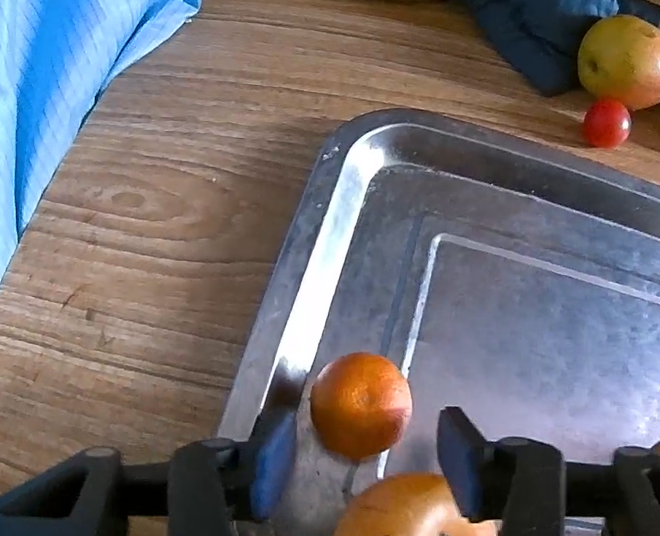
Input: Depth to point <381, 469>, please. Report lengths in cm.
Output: 16.1 centimetres.
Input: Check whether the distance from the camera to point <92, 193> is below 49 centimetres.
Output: Yes.
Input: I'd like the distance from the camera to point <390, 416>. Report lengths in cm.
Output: 14.9 centimetres.
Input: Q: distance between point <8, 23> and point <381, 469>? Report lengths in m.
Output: 0.195 metres.
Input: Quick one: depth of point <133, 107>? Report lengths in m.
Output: 0.237 metres.
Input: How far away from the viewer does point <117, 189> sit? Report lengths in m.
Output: 0.213 metres.
